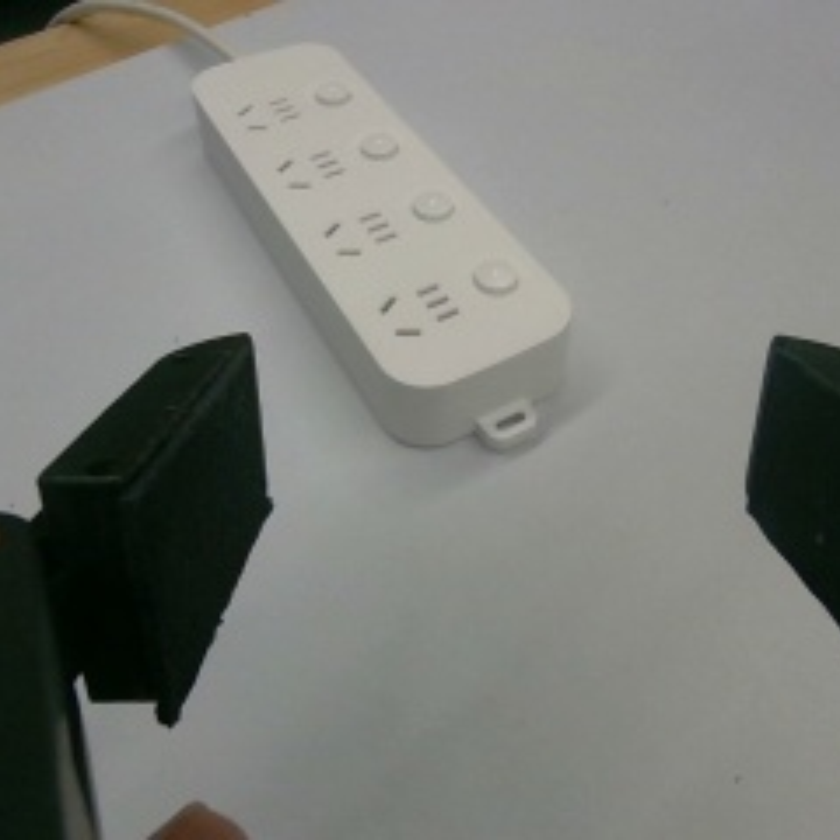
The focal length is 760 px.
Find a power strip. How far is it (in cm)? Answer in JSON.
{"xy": [442, 313], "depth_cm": 24.4}
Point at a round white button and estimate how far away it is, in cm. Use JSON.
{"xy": [379, 148], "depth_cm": 29.3}
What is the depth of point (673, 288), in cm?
29.8
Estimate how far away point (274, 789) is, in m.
0.189
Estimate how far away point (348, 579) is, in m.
0.224
